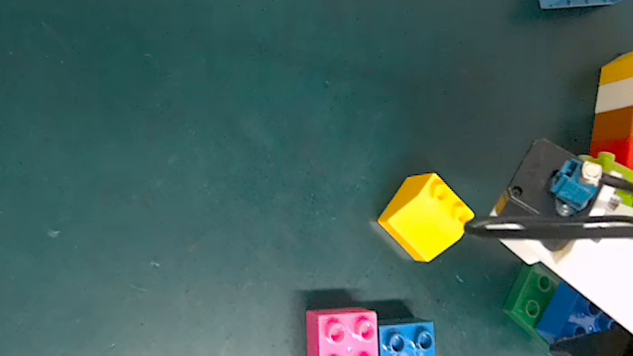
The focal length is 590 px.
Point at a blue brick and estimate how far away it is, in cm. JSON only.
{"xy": [407, 340], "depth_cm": 30.5}
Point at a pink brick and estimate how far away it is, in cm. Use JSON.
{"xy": [342, 336], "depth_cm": 29.1}
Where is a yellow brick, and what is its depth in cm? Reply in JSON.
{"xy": [425, 218], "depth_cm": 30.6}
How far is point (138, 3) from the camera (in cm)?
30.6
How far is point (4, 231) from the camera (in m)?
0.269
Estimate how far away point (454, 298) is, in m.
0.329
